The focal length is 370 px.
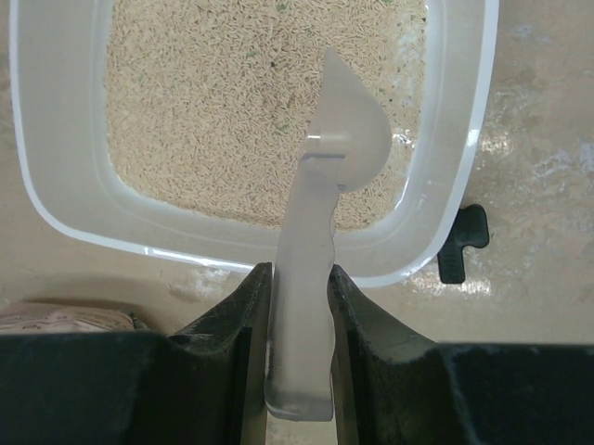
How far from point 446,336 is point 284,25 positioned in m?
0.321

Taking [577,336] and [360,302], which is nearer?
[360,302]

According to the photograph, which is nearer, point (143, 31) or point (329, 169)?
point (329, 169)

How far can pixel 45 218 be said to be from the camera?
30.8 cm

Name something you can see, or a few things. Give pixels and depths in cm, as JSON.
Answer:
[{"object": "translucent white scoop", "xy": [343, 130], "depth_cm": 17.5}]

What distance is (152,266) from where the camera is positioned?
389 millimetres

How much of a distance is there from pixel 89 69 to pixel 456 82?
0.333 m

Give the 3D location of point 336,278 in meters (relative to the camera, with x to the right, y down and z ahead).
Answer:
(0.011, 0.017, 0.124)

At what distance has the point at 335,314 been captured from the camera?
10.8 cm

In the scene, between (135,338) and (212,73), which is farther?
(212,73)

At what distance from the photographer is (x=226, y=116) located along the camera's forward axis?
1.097ft

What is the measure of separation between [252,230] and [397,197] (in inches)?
5.51

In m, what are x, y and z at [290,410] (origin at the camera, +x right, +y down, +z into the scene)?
(-0.004, 0.055, 0.110)

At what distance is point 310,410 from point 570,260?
31.1cm

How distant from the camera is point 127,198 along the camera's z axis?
0.371 metres

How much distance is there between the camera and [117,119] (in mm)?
362

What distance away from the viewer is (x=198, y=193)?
0.358 m

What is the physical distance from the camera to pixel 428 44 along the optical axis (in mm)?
301
